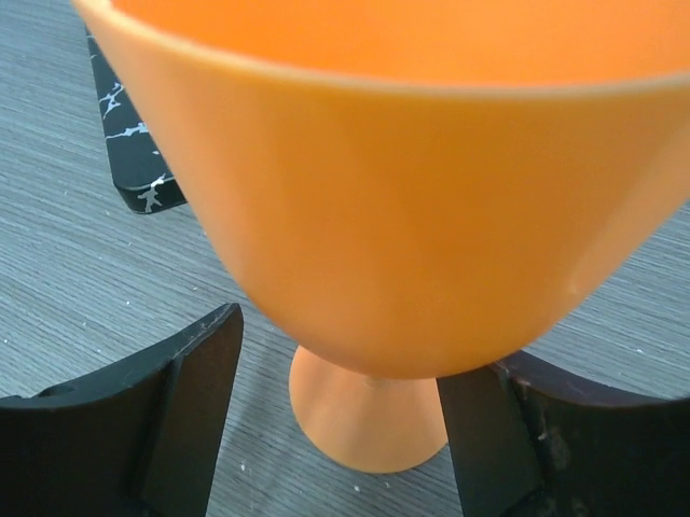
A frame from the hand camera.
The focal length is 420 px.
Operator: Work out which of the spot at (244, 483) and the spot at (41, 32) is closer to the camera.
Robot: the spot at (244, 483)
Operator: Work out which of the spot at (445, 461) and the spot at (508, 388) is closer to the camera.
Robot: the spot at (508, 388)
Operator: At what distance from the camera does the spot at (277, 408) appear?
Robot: 175 mm
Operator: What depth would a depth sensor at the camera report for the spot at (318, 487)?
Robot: 158 mm
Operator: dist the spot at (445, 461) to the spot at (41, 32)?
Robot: 449 mm
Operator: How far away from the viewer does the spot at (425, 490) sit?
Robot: 157 mm
